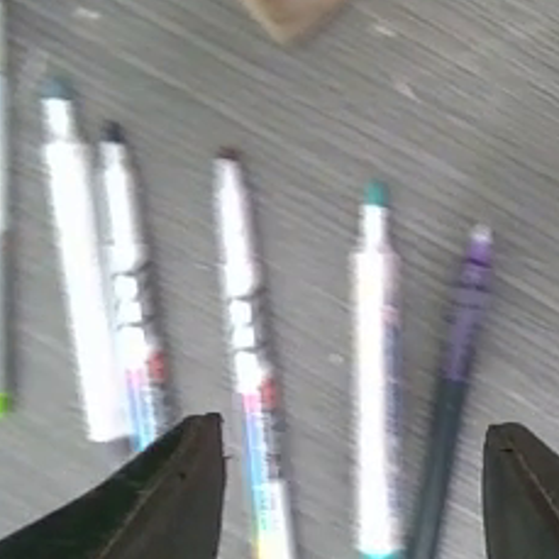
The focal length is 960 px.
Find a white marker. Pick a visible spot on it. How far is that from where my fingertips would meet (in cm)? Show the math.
Where the fingertips would meet: at (351, 440), depth ≈ 14.9 cm
White marker: at (67, 155), depth ≈ 27.5 cm
Ahead = object depth − fingertip depth = 27.5 − 14.9 = 12.6 cm
Right of the fingertips ≈ -8.3 cm
Down from the fingertips ≈ -6.7 cm
Total distance = √(ahead² + right² + down²) = √(12.6² + (-8.3)² + (-6.7)²) = 16.5 cm
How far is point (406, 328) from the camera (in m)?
0.28
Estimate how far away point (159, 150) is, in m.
0.28
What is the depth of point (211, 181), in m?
0.28
